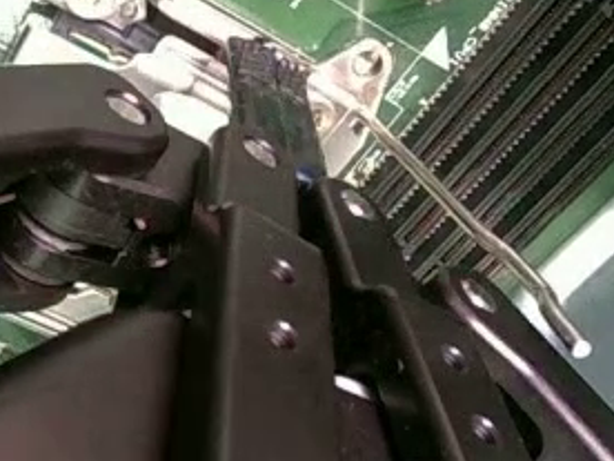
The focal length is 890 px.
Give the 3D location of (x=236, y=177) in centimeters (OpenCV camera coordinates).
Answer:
(-1.0, -0.7, 12.0)

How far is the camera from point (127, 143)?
0.367ft

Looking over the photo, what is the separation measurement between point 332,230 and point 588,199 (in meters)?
0.090

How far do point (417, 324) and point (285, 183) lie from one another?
1.30 inches

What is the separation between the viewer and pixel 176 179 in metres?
0.124

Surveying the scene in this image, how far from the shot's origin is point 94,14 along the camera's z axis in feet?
0.496

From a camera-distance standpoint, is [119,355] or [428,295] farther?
[428,295]

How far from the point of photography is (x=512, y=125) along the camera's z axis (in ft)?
0.592

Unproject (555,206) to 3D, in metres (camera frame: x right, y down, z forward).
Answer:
(0.051, -0.005, 0.194)

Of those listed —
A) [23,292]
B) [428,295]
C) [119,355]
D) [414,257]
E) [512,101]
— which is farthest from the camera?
[414,257]

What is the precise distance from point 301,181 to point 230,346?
0.191 feet

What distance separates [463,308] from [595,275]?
84 mm

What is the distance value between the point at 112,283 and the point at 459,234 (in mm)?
96

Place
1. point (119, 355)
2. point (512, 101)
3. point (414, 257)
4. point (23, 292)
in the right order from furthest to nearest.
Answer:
point (414, 257) → point (512, 101) → point (23, 292) → point (119, 355)

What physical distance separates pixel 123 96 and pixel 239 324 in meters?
0.047

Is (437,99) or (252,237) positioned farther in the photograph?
(437,99)

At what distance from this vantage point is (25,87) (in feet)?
0.347

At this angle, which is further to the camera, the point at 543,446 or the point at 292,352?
the point at 543,446

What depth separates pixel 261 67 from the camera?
157 millimetres

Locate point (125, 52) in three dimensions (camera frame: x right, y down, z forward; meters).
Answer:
(-0.033, -0.032, 0.157)

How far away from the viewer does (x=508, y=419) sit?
9.9 cm

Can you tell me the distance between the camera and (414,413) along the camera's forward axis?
0.309ft

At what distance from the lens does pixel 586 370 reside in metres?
0.190
